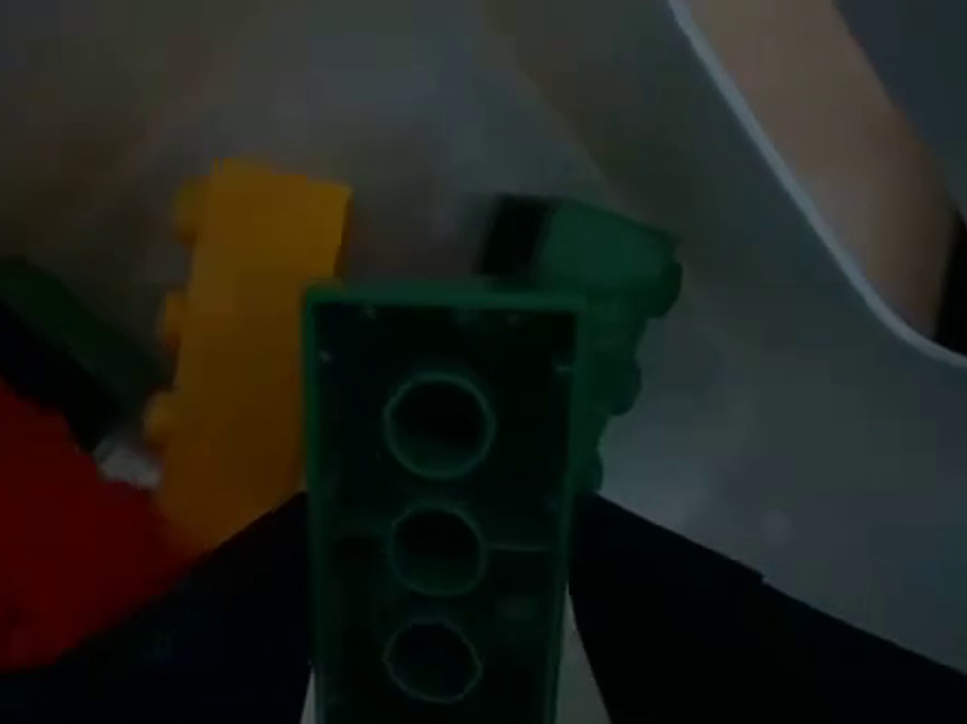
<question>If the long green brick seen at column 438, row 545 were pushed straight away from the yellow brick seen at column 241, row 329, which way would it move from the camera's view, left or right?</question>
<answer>right</answer>
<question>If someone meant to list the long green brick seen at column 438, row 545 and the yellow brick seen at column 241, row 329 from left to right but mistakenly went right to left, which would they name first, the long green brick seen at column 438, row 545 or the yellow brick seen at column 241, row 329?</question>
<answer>the long green brick</answer>
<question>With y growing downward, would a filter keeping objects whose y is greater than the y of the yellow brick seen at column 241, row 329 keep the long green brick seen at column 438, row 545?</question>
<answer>yes</answer>
